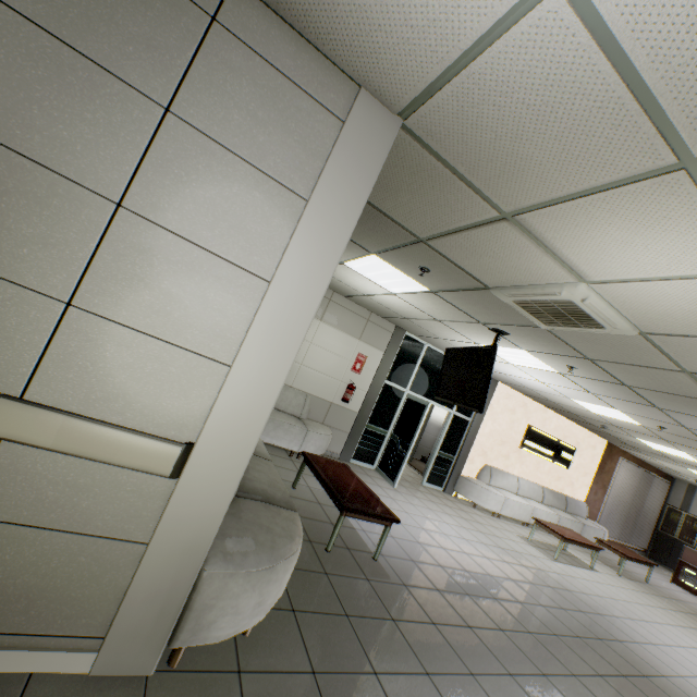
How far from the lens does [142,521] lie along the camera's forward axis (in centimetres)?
173

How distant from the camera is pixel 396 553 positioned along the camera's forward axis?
174 inches

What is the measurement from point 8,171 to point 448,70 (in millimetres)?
1923

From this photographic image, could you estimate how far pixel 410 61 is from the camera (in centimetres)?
164

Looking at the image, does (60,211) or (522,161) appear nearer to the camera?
(60,211)

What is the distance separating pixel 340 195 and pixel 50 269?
1393 millimetres

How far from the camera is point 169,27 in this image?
155cm

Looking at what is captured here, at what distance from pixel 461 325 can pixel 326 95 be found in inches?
172

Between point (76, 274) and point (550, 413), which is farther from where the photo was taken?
point (550, 413)

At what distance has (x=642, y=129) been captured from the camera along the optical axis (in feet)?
4.87

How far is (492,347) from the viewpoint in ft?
14.2

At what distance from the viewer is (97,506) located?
1.65 metres

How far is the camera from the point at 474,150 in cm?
200

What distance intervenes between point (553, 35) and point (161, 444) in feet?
7.74

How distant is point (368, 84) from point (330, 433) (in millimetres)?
6056

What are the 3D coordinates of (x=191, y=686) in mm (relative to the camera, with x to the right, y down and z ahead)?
(-827, 1778, 1832)

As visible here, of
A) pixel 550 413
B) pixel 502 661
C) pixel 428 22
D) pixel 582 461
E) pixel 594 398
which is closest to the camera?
pixel 428 22

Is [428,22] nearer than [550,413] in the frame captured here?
Yes

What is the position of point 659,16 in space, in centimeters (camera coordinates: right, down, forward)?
(100, -107, 112)

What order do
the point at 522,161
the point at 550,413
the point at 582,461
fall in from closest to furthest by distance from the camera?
the point at 522,161, the point at 550,413, the point at 582,461

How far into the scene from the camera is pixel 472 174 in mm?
2193

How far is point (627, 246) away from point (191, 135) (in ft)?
8.55

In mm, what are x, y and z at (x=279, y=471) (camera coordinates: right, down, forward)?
(-1087, 1925, 5477)
